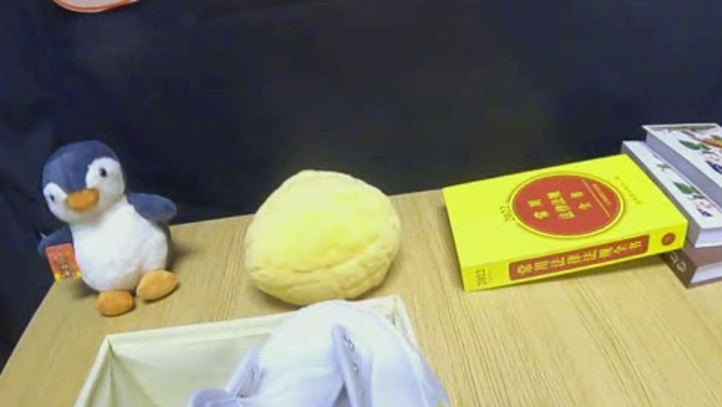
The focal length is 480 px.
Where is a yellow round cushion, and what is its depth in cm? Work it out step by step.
Position in the image: (323, 236)
Endpoints: (245, 238), (401, 238)
Size in pixels = 401 - 245 = 156 px
True size ~ 15.6 cm
Distance from the camera = focal length * true size / size in pixels = 480 * 15.6 / 156 = 48.0 cm
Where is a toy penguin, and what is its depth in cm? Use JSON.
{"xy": [106, 224], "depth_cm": 49.9}
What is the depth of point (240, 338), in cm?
27.4
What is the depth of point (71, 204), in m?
0.46
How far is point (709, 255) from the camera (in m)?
0.43
